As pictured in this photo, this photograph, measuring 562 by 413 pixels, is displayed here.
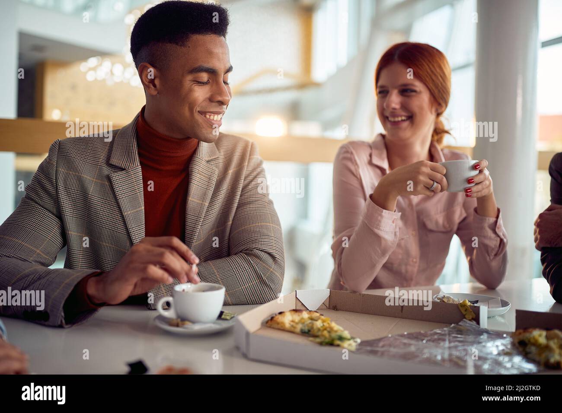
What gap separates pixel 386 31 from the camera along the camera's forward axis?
390cm

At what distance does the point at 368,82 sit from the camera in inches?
151

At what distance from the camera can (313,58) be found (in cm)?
621

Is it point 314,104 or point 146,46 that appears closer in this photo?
point 146,46

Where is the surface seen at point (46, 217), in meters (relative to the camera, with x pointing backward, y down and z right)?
(-1.27, 0.03, -0.60)

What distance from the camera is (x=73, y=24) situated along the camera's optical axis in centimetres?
353

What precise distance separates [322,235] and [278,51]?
2.46m

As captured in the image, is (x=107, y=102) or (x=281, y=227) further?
(x=107, y=102)

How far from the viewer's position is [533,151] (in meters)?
2.27

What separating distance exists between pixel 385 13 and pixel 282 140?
216 cm

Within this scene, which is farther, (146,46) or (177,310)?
(146,46)

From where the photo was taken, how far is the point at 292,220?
7.29 m

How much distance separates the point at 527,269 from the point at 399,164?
37.1 inches

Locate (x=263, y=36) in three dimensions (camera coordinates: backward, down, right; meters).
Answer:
(-5.39, -1.84, -0.18)

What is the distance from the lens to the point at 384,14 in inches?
154

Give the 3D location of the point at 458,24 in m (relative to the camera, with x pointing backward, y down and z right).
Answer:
(-3.56, -1.30, 1.27)

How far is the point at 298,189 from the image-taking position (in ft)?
16.6

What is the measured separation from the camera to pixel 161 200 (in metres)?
1.43

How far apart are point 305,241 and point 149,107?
5.10 m

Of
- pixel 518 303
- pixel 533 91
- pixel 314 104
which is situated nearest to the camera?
pixel 518 303

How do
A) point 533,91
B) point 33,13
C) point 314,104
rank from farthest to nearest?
point 314,104 → point 33,13 → point 533,91

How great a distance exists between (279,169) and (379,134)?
408cm
